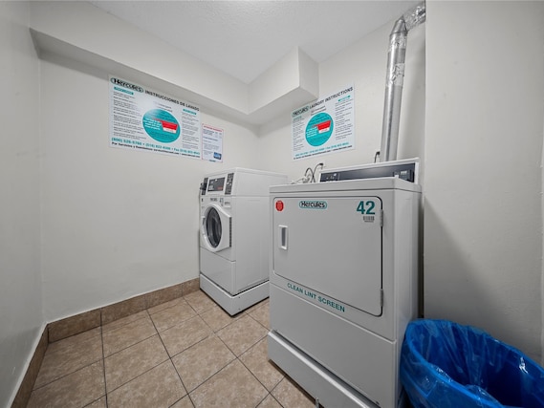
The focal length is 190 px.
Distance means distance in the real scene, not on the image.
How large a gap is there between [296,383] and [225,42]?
2567mm

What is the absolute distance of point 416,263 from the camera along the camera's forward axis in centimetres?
92

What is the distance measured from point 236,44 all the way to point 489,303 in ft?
8.09

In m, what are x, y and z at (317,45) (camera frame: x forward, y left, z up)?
(1.69, -0.43, 1.45)

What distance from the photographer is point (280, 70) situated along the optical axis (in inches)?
73.0

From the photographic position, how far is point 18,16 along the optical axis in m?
1.05

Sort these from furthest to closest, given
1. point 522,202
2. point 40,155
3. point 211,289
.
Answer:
1. point 211,289
2. point 40,155
3. point 522,202

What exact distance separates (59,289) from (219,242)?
1138 mm

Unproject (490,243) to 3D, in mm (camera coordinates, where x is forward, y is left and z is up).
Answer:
(814, -990, -177)

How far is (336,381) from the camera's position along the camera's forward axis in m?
0.83

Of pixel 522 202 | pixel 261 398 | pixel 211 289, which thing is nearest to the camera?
pixel 522 202

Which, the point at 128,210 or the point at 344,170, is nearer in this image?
the point at 344,170

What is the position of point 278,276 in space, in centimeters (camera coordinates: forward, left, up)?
(106, -4, -41)

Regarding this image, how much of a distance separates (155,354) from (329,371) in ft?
3.59

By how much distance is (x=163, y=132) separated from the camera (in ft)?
5.92

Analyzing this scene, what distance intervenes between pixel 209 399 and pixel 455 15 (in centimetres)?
224

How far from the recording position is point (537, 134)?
72 cm

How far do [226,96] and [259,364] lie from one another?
2.38m

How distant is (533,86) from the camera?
28.6 inches

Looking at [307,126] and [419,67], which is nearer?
[419,67]

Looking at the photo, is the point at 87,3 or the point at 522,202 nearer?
the point at 522,202

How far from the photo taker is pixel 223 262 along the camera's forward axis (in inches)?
65.1

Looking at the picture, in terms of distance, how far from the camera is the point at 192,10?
1.40 metres
